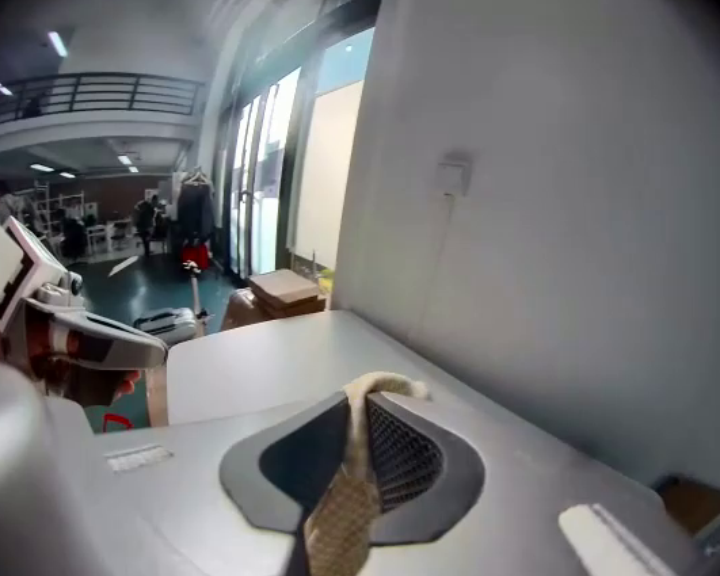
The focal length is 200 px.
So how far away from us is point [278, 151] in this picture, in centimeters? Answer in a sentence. The estimated depth of point [278, 151] from the camera is 151.5 cm.
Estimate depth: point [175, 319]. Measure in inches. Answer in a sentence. Point [175, 319] has a depth from the camera of 30.1 in.
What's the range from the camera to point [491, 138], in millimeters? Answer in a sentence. The z-distance from the camera to point [491, 138] is 400 mm.
